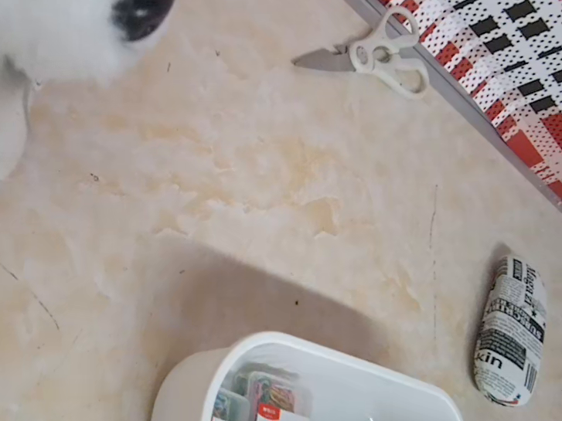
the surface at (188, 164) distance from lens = 0.339 metres
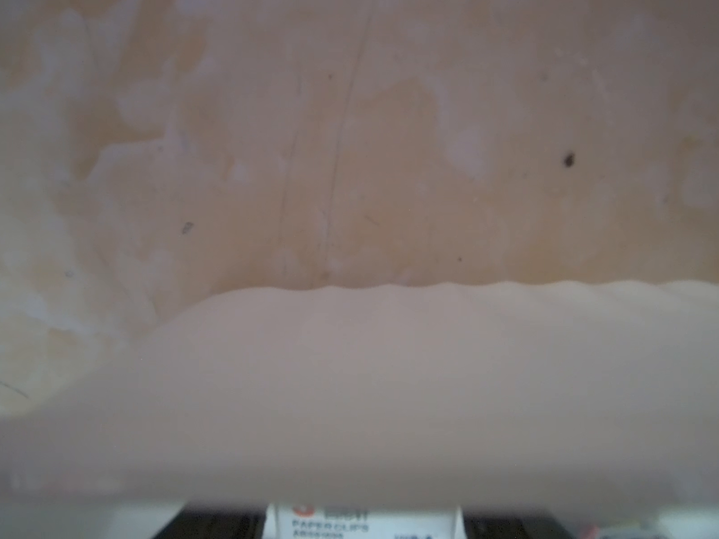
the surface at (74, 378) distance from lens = 0.104 metres
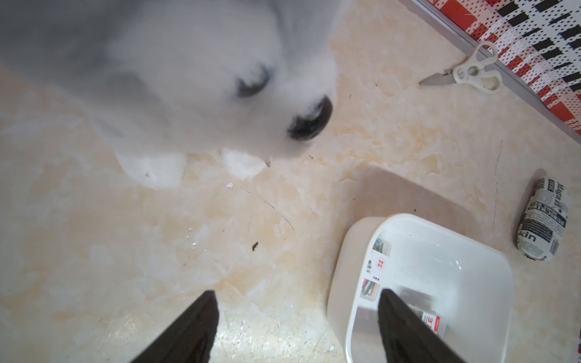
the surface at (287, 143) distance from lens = 0.082 metres
